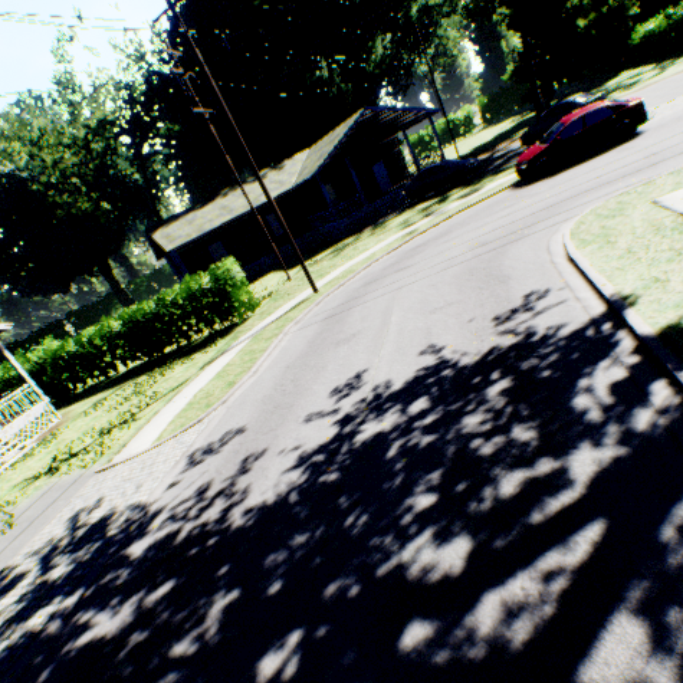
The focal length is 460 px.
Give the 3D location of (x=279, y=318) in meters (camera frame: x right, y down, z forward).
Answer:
(-2.42, -0.83, 18.32)

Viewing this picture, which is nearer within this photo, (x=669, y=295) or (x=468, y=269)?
(x=669, y=295)

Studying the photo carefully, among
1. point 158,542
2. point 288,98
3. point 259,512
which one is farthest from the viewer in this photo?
point 288,98

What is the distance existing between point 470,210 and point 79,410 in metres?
19.7

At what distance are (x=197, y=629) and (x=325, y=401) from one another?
491 cm

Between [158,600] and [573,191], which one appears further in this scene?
[573,191]

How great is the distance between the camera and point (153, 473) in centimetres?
1006

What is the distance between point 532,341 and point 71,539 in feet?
31.1

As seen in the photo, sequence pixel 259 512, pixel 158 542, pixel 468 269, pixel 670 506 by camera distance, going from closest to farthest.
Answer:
pixel 670 506 < pixel 259 512 < pixel 158 542 < pixel 468 269

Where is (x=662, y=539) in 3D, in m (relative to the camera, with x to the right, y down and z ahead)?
(2.73, 1.69, 3.72)

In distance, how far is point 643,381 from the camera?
5.63 metres

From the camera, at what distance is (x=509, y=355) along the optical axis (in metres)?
7.70

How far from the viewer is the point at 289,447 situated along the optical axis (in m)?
8.27

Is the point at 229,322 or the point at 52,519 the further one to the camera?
the point at 229,322

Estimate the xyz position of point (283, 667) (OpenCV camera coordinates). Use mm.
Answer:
(-560, 3178, 4203)

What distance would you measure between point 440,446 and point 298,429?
337cm

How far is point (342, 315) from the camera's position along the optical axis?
48.4 ft

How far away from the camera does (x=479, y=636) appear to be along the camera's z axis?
3.65 meters

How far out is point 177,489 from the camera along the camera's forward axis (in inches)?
346

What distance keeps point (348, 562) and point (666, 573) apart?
306 cm

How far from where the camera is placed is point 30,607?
724 centimetres

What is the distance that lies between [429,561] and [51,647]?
5.56 meters

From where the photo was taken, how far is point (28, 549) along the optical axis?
951cm
